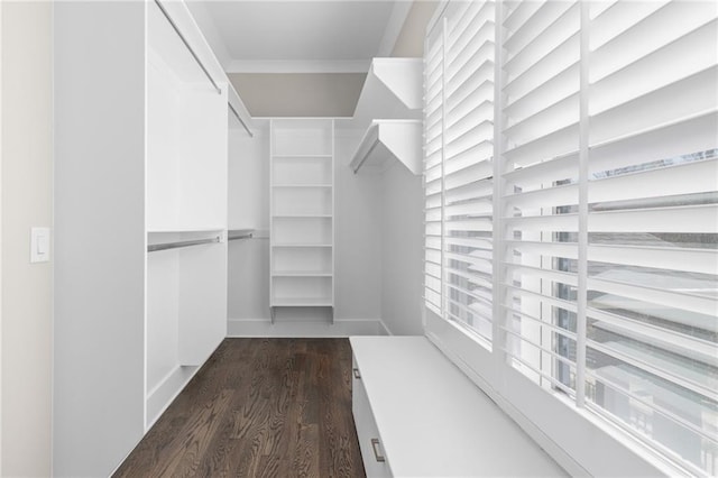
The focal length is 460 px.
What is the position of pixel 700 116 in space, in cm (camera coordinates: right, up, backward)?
(47, 17, -64)

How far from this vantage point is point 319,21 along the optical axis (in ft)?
12.4

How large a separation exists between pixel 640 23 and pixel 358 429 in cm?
196

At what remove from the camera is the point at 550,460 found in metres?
1.07

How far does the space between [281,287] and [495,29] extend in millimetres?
3483

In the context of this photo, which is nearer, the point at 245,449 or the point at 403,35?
the point at 245,449

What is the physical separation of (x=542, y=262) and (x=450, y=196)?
64 cm

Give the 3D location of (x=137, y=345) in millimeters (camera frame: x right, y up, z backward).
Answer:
(-784, -375, -1645)

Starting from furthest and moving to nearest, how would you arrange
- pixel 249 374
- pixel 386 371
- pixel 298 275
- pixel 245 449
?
pixel 298 275
pixel 249 374
pixel 245 449
pixel 386 371

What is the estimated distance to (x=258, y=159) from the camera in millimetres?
4539

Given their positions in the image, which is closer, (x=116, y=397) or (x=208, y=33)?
(x=116, y=397)

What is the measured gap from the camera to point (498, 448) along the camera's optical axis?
3.76 feet

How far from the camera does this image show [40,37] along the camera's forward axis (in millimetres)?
1585

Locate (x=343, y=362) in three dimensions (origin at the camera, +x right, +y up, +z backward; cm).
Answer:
(-12, -96, -361)

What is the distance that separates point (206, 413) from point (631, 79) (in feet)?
8.47

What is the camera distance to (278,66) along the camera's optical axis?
15.2 feet

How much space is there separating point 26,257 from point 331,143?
10.5 ft

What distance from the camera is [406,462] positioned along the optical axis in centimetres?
108

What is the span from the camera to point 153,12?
1928 mm

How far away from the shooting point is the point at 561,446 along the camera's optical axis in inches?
40.9

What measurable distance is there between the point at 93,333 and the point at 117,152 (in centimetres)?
65

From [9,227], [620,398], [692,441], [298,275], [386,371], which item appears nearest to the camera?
[692,441]
